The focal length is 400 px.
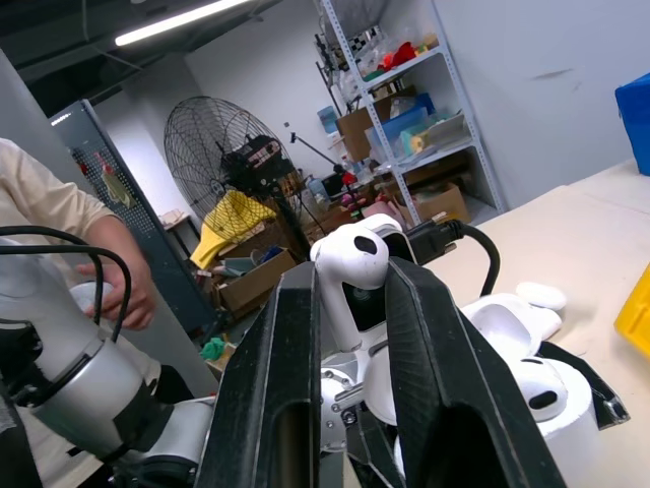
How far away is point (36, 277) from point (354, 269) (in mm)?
241

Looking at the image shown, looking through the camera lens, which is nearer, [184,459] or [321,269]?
[321,269]

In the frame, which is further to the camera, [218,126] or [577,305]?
[218,126]

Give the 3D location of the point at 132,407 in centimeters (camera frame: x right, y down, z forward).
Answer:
(-13.4, 11.7, 28.4)

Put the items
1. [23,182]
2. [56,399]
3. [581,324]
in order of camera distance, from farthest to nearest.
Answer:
[23,182], [581,324], [56,399]

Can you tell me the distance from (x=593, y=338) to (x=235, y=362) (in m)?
0.388

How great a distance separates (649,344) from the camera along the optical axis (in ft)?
0.933

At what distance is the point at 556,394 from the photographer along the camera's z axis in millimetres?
106

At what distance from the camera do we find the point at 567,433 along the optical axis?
0.103 meters

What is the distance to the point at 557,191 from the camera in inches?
26.75

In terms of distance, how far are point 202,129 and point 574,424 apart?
1238 mm

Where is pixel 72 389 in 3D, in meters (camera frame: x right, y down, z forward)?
(-0.160, 0.094, 0.255)

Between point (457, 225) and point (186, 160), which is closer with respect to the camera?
point (457, 225)

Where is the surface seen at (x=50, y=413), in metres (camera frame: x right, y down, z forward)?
(-0.173, 0.109, 0.253)

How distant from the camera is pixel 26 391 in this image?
242 millimetres

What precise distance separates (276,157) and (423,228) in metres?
1.154

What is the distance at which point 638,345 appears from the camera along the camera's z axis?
0.942 ft

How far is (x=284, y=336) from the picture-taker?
2.58 inches

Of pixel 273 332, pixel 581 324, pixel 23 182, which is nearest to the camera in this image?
pixel 273 332

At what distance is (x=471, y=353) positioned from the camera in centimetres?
6.3

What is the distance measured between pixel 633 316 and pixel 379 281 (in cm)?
28.9

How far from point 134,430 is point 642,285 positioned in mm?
390

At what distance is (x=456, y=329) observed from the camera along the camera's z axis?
0.221 ft
